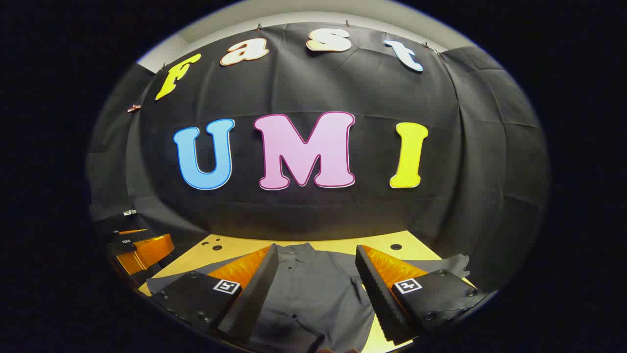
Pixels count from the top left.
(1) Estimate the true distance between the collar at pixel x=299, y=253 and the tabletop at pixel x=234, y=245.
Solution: 12.7 inches
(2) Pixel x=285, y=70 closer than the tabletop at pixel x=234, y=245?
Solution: yep
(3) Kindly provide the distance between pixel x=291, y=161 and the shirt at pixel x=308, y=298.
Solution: 21.7 inches
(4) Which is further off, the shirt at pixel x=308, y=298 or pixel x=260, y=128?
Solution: pixel x=260, y=128
